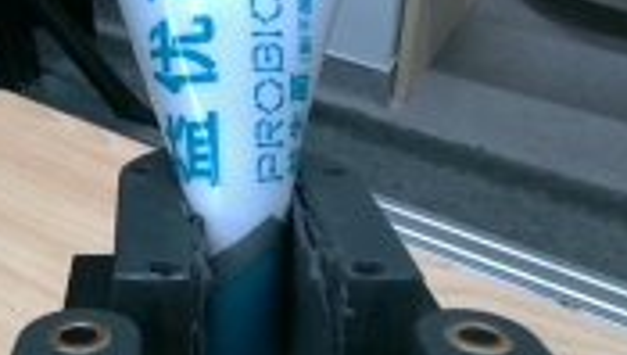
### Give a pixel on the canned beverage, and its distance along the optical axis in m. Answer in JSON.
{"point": null, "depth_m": null}

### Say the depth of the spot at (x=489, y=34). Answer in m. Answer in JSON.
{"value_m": 1.81}

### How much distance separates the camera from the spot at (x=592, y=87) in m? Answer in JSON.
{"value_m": 1.67}

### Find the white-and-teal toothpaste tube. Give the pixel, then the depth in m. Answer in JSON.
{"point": [231, 5], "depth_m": 0.08}

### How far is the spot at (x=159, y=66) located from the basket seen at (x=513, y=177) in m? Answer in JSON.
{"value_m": null}

